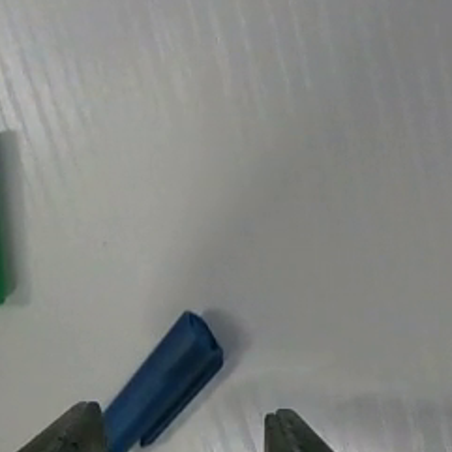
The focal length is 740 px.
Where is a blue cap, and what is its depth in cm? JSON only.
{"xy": [188, 357], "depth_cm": 16.4}
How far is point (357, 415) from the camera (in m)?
0.164
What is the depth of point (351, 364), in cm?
16.2
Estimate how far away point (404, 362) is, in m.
0.158
